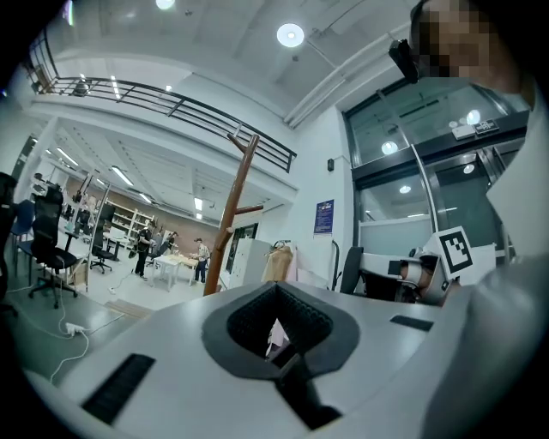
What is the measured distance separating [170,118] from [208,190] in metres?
2.077

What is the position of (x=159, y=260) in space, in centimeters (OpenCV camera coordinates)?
(-308.7, 111.6, 273.9)

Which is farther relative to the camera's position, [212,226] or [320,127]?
[212,226]

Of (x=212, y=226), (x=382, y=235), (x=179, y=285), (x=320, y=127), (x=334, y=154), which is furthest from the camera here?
(x=212, y=226)

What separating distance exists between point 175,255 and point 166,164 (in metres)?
3.166

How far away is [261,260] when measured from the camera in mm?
2483

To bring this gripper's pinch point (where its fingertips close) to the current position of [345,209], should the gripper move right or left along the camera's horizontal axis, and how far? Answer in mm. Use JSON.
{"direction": "right", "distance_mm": 874}

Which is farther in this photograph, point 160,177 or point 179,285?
point 179,285

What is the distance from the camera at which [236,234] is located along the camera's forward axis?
6.339 m

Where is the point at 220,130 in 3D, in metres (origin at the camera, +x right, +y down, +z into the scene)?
(-1.022, -1.690, 2.092)

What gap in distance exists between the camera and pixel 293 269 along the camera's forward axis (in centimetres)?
119.1

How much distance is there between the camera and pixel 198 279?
4230mm

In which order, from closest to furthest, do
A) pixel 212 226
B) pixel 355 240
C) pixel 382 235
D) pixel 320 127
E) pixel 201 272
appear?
pixel 382 235, pixel 355 240, pixel 320 127, pixel 201 272, pixel 212 226

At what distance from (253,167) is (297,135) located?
208.2 cm

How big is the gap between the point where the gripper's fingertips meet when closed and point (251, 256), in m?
2.425

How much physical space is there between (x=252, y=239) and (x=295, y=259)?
53.99 inches

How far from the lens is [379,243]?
1299 mm

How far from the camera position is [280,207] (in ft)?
9.290

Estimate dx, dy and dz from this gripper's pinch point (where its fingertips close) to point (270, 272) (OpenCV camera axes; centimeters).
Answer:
(-5.0, 53.7, 126.0)

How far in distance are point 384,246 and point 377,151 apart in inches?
58.67

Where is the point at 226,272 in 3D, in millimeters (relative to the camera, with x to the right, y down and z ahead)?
(-2252, 2485, 5578)

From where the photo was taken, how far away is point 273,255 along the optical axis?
4.815 feet

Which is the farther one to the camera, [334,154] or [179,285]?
[179,285]

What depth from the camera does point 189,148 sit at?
158.5cm

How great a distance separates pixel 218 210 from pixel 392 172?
518.1cm

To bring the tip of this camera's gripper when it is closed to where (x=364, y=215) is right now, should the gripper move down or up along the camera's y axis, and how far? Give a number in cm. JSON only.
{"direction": "up", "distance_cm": 10.1}

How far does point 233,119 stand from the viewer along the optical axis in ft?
7.264
